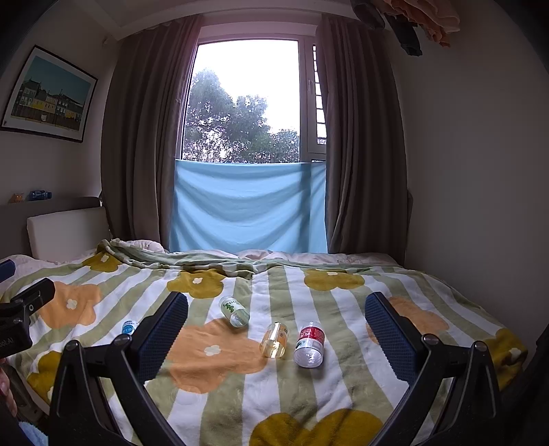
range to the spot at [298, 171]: 136.7cm
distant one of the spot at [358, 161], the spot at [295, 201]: the spot at [295, 201]
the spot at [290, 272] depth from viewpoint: 86.0cm
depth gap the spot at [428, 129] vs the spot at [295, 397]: 50.1cm
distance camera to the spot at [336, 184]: 123.9cm
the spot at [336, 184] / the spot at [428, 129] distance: 67.7cm
